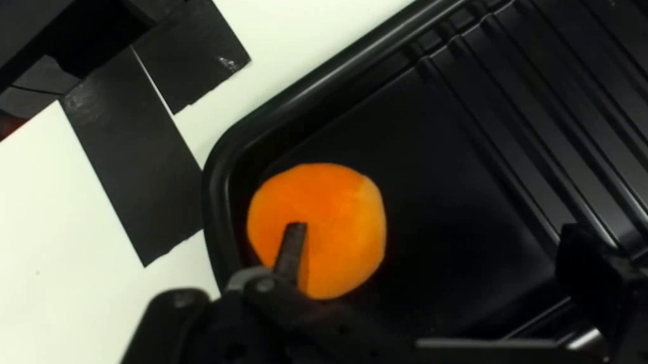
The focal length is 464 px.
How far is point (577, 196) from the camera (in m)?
0.20
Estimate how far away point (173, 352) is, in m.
0.09
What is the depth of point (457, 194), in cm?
20.7
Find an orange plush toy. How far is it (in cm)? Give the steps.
Position in the image: (349, 215)
Edges: (263, 183), (379, 265)
Apparent span = √((379 − 263)² + (265 − 183)²) = 142 px
Real span ≈ 5.7 cm
Distance = focal length × real span ÷ apparent span = 464 × 5.7 ÷ 142 = 18.6 cm
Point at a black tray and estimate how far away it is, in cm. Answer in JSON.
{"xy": [460, 178], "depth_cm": 20.8}
